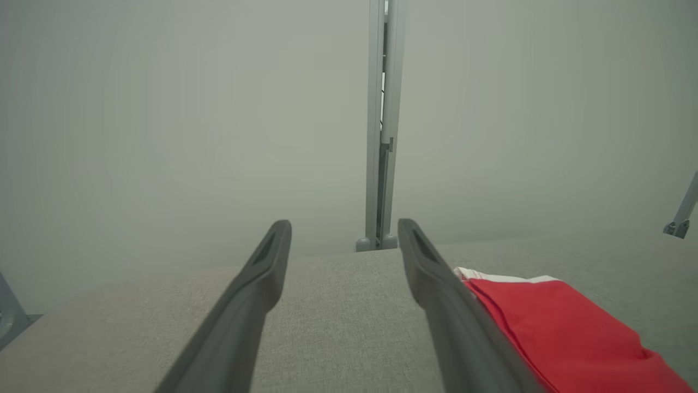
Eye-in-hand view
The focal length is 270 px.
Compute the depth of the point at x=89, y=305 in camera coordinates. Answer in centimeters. 32.9cm
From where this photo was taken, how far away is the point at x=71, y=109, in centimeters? 52.2cm
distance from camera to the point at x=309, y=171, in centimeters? 64.0cm
